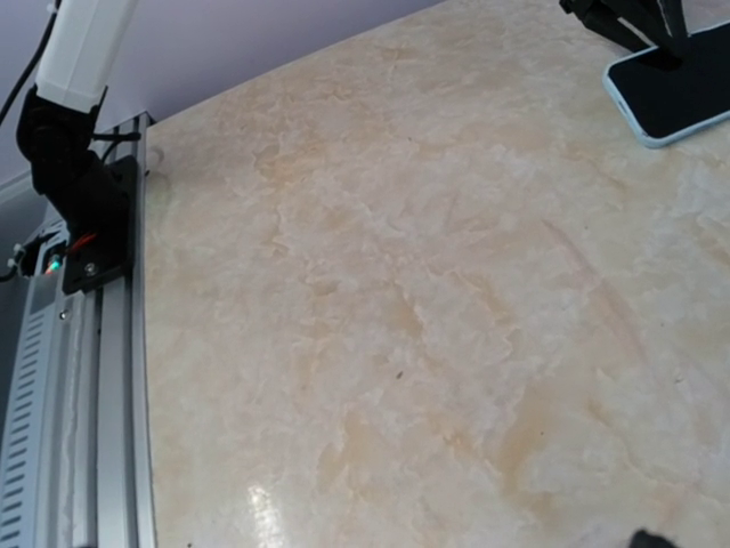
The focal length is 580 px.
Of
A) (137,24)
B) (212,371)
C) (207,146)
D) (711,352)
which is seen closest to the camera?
(711,352)

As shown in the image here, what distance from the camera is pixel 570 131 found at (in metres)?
0.44

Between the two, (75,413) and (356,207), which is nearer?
(75,413)

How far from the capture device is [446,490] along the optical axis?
280 mm

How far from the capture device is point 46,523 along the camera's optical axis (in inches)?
12.93

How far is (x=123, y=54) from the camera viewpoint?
25.89 inches

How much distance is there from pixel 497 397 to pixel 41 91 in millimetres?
413

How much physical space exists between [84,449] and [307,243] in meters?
0.22

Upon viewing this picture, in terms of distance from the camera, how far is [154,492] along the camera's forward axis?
1.073 feet

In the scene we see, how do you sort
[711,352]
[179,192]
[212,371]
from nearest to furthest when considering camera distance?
[711,352], [212,371], [179,192]

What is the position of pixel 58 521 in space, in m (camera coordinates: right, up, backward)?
(-0.190, -0.156, -0.327)

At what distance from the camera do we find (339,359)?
35.7 cm

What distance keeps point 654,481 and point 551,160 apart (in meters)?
0.25

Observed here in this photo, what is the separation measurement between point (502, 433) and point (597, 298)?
102 mm

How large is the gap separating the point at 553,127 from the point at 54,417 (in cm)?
44.5

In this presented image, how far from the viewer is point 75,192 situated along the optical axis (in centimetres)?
49.2

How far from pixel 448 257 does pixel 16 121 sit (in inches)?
23.23

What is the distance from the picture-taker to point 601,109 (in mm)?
449

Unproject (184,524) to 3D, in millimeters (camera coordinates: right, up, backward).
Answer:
(-99, -142, -307)

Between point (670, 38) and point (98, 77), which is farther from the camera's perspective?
point (98, 77)

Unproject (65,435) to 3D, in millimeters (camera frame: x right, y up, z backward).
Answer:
(-206, -113, -374)

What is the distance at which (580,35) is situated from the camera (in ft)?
1.76

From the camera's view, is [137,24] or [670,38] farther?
[137,24]
